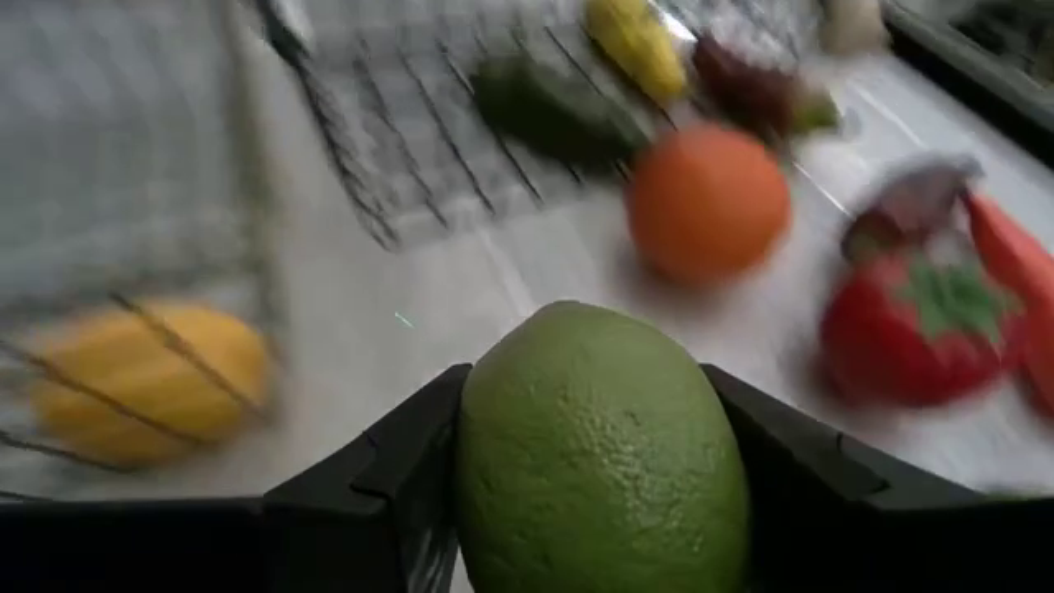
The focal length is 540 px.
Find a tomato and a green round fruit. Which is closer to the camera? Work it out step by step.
Tomato: at (924, 322), depth ≈ 20.4 cm
Green round fruit: at (601, 480), depth ≈ 7.3 cm
Compare the depths: 7.3 < 20.4
Answer: green round fruit
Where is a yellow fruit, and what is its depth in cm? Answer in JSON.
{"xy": [107, 351], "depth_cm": 18.4}
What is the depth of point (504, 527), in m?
0.074
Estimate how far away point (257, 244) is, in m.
0.280
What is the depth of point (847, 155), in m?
0.365
